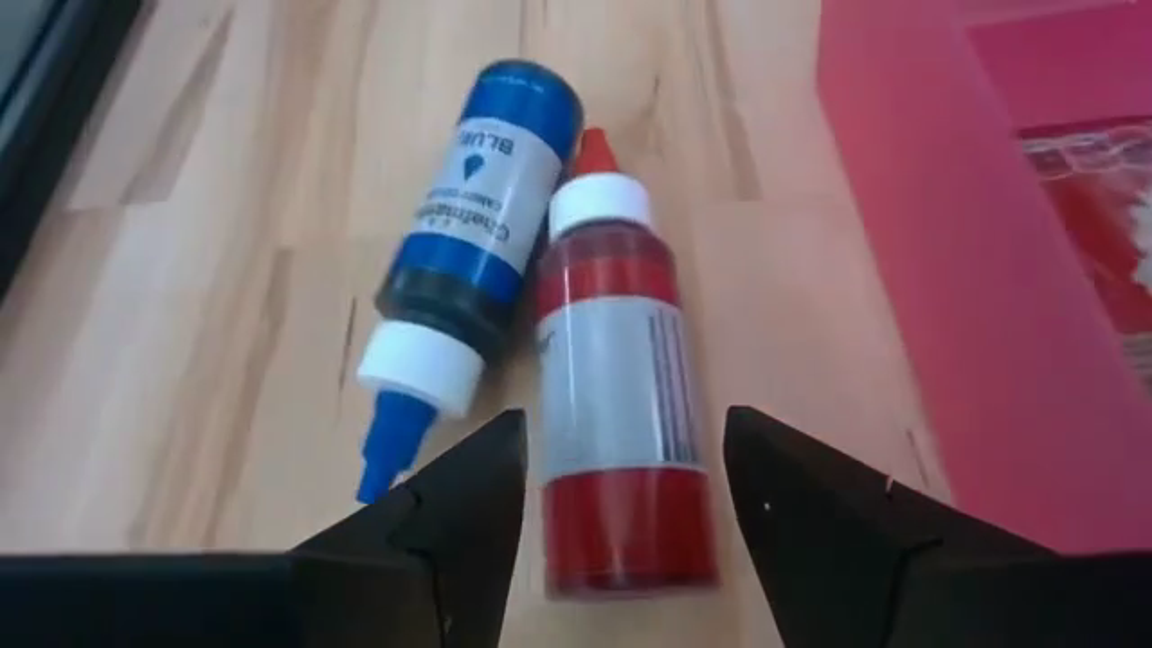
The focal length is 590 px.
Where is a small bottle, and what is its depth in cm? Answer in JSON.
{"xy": [625, 477], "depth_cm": 10.8}
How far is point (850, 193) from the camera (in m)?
0.170
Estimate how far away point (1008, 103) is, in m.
0.171
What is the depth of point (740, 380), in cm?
14.9
